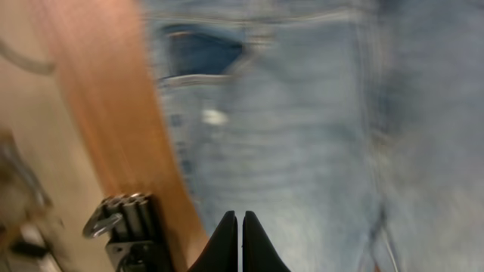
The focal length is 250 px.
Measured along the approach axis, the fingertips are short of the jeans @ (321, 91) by 6.8in.
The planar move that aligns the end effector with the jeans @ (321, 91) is 3.2in to the right and 0.1in up.
